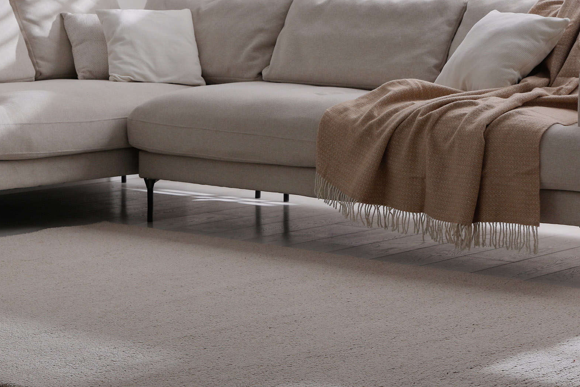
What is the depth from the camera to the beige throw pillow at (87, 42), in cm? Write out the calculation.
Edge pixels: (79, 13), (97, 79)
True size parallel to the image plane ≈ 27.9 cm
Apparent size = √((97 − 79)² + (79 − 13)²) = 68 px
Focal length ≈ 1220 px
Depth = focal length × true size / apparent size = 1220 × 27.9 / 68 = 500.6 cm
